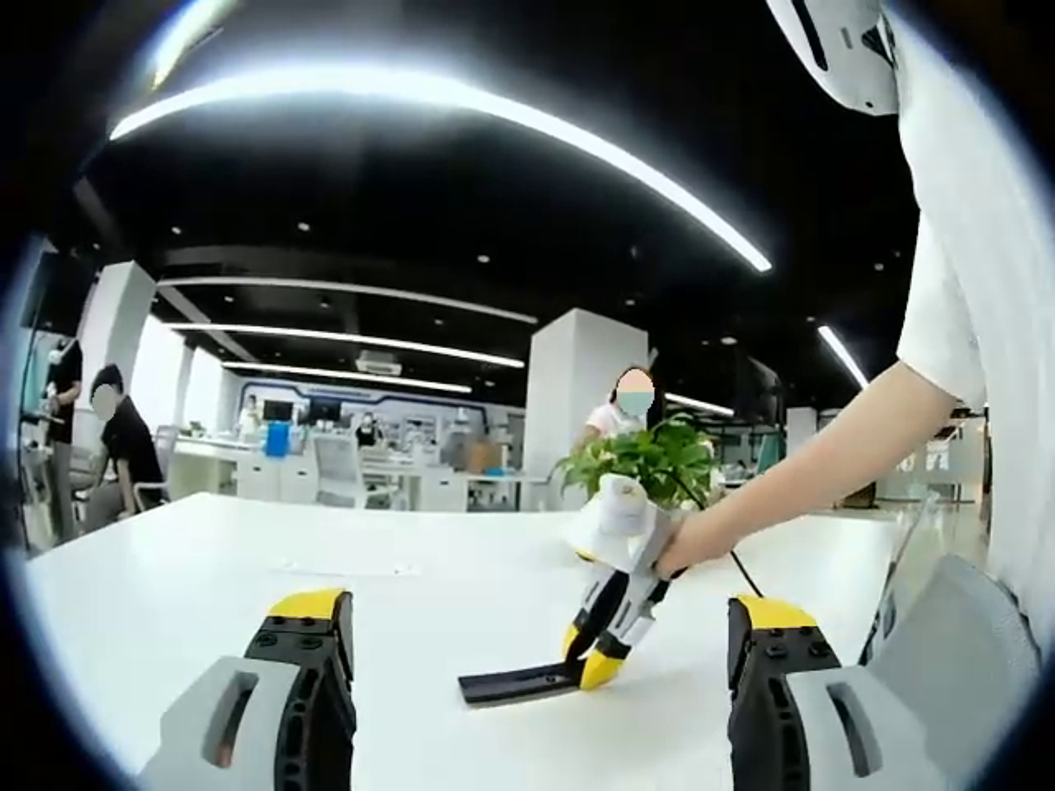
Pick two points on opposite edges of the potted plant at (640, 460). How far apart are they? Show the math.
Real size ≈ 35.5 cm
Opposite edges: (562, 460), (716, 460)
Size in pixels = 716 - 562 = 154 px
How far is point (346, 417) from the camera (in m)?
4.374
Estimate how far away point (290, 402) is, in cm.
407.5
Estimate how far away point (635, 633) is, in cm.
26.0
